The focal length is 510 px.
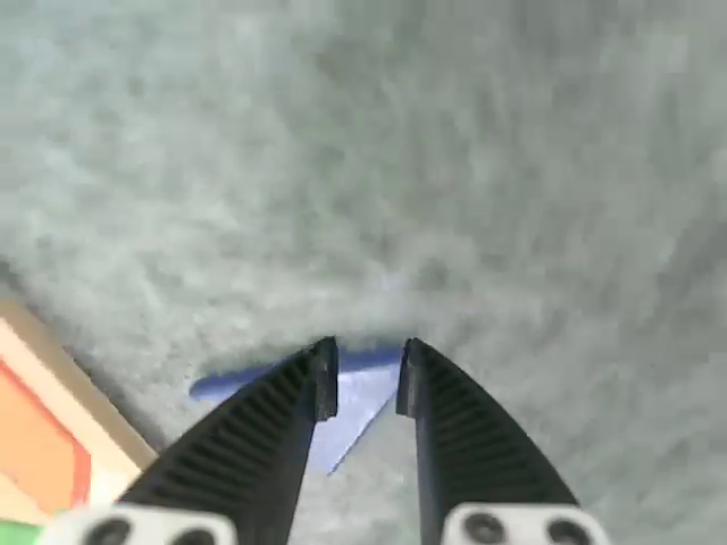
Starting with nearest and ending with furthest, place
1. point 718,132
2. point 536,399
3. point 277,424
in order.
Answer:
point 277,424, point 718,132, point 536,399

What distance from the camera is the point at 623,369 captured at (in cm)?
14.1

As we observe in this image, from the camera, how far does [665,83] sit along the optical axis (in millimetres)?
116

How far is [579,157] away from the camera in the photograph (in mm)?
123

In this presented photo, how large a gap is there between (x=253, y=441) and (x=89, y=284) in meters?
0.085

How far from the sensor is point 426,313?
141mm

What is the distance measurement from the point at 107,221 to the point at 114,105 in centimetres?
3.1

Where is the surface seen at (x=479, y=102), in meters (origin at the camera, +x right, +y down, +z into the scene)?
(0.029, -0.038, 0.121)

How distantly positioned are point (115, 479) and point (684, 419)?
0.171m

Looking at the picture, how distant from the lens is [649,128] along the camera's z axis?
12.0cm

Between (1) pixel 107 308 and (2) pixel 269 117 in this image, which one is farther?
(1) pixel 107 308

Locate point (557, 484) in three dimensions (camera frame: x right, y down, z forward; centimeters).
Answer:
(3.2, 3.5, 8.3)

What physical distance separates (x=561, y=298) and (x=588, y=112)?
0.047 m

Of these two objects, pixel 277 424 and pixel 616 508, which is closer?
pixel 277 424

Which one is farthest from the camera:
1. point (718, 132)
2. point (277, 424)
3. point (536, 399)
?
point (536, 399)

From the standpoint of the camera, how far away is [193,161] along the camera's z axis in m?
0.133

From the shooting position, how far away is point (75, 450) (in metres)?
0.158

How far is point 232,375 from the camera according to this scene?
0.504 feet

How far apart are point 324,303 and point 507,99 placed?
0.070 m

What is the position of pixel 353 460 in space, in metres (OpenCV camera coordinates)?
(-0.001, 0.060, 0.160)

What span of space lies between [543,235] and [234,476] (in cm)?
9.1

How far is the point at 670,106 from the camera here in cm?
11.8
